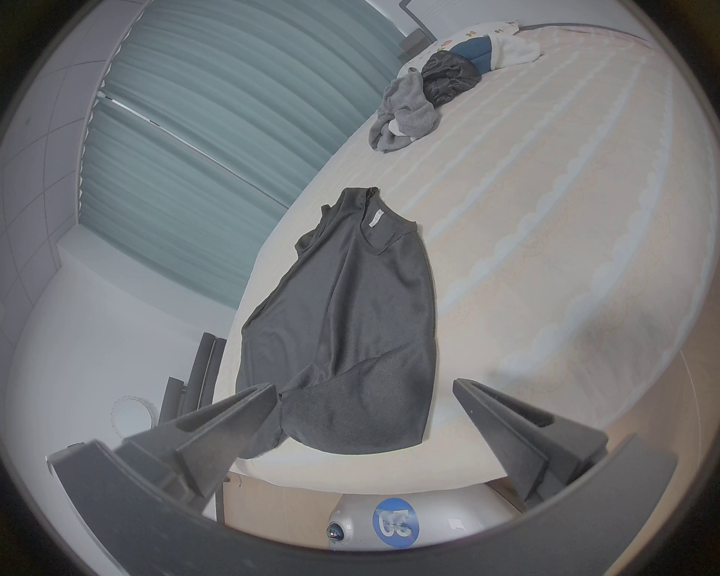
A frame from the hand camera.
**Pixel (399, 158) or pixel (484, 206), farther from camera?**
From the camera's viewpoint, the farther of pixel (399, 158) and pixel (484, 206) is pixel (399, 158).

**How far is pixel (238, 280) from me, looking through this camera, in cm?**
The distance between the lens and pixel (238, 280) is 207 centimeters.

**what depth is pixel (256, 351) at
Give it in cm.**
Pixel (256, 351) sits 45 centimeters from the camera.

**Is pixel (219, 171) or pixel (363, 277) the nearer one?**
Pixel (219, 171) and pixel (363, 277) differ in depth, and the closer of them is pixel (363, 277).

**How distant is pixel (484, 206) from pixel (399, 158), in cm?**
The estimated distance from pixel (484, 206) to pixel (399, 158) is 27 centimeters.

**Is distance camera to pixel (281, 189) smaller than 80 centimeters? Yes or no?**
no

